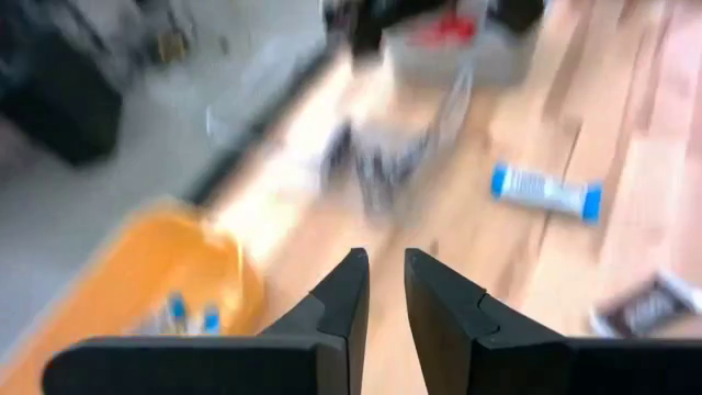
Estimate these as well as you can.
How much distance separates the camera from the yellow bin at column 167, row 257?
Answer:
~366 millimetres
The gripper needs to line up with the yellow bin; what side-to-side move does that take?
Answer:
Left by 205 millimetres
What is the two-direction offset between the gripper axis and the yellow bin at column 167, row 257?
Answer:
Left by 205 millimetres / down by 125 millimetres
